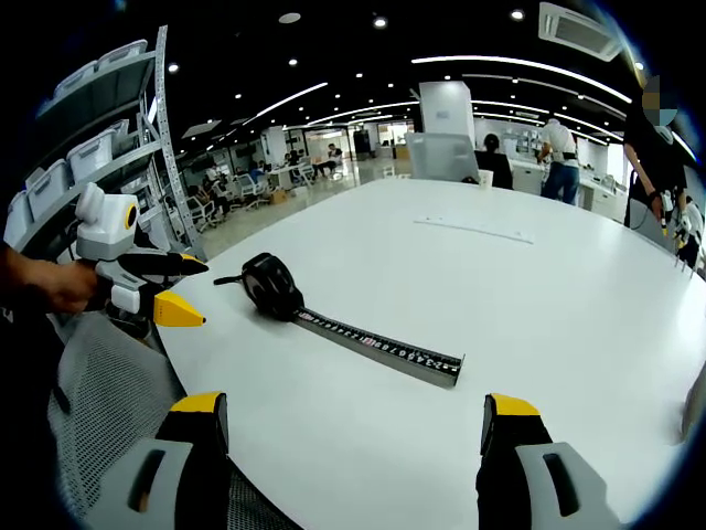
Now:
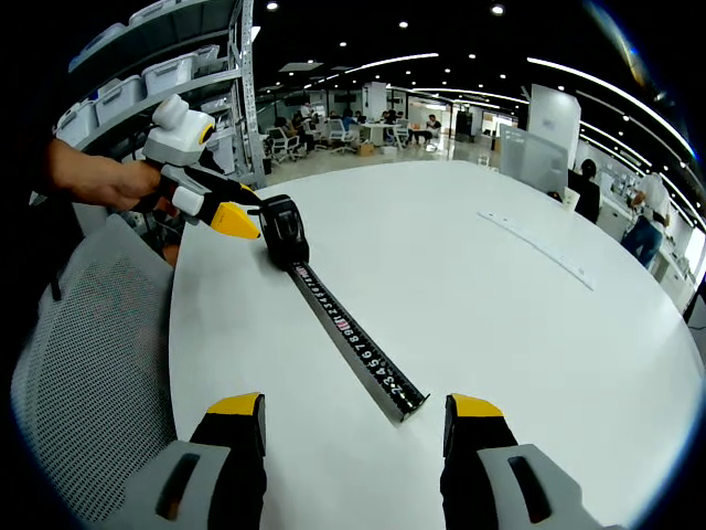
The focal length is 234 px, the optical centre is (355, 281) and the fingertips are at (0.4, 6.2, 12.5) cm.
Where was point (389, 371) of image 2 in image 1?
[426, 356]
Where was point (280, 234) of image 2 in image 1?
[277, 289]
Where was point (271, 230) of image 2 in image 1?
[267, 287]
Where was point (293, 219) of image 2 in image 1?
[284, 272]
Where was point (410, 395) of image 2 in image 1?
[450, 363]
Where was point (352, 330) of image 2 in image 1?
[379, 342]
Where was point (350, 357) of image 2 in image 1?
[389, 361]
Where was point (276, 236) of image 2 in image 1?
[273, 292]
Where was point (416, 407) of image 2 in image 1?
[459, 369]
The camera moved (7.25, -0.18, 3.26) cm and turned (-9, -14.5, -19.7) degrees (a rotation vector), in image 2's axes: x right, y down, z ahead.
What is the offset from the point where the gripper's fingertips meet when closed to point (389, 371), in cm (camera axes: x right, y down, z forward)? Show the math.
Same point in image 1: (426, 356)
Lens distortion: small
With the camera's turn undone = (426, 356) rotated by (9, 14.5, 19.7) degrees = (465, 354)
Shift in x = 465 - 389 = 76 px
Pixels from centre = 465 - 355 = 110 px
Depth = (focal length * move right - pixels from centre * move ahead) / shift = (234 * 7.25 - 110 * 3.26) / 76 = (1696.5 - 358.6) / 76 = 1337.9 / 76 = 17.6 cm
Right of the camera ≈ 2.7 cm
Down from the camera ≈ 7.2 cm
Offset = (right, down, depth) - fingertips = (2.7, 7.2, 17.6) - (0.4, 6.2, 12.5) = (2.3, 1.0, 5.1) cm
Between the fingers? no
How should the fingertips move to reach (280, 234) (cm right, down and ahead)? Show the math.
Same point in image 1: (277, 289)
Lens distortion: small
With the camera's turn undone = (277, 289) rotated by (9, 14.5, 19.7) degrees = (345, 237)
Shift in x = 345 - 280 = 65 px
Pixels from centre = 345 - 355 = -10 px
Depth = (focal length * move right - pixels from centre * move ahead) / shift = (234 * 7.25 - (-10) * 3.26) / 65 = (1696.5 - (-32.6)) / 65 = 1729.1 / 65 = 26.6 cm
Right of the camera ≈ -8.9 cm
Down from the camera ≈ -5.6 cm
Offset = (right, down, depth) - fingertips = (-8.9, -5.6, 26.6) - (0.4, 6.2, 12.5) = (-9.3, -11.8, 14.1) cm
Between the fingers? no
